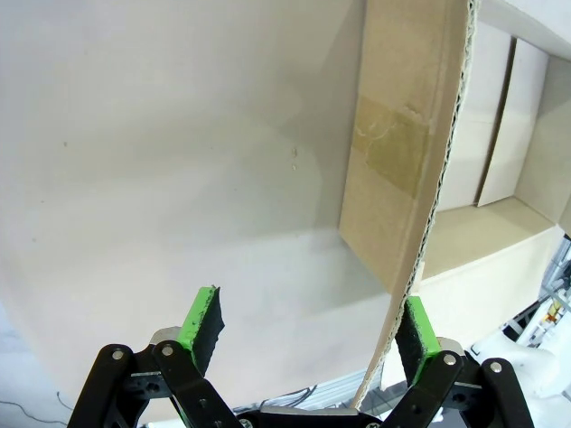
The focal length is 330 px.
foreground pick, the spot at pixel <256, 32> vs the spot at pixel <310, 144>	spot at pixel <256, 32>
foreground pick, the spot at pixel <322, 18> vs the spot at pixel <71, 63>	spot at pixel <71, 63>
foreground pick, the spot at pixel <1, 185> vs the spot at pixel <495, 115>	spot at pixel <1, 185>
